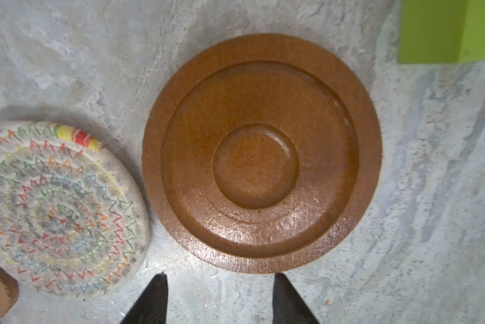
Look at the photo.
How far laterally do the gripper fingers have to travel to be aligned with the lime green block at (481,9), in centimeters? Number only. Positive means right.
+7.9
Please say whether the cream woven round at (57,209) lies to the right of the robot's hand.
no
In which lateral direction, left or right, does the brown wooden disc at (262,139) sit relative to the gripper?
right
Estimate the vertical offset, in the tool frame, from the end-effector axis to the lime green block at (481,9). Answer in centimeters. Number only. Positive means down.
-9.1
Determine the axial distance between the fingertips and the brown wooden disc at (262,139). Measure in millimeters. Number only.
42
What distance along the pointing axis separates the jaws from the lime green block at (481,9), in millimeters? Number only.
19
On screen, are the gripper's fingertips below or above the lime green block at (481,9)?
below
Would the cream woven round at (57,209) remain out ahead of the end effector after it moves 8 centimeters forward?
no
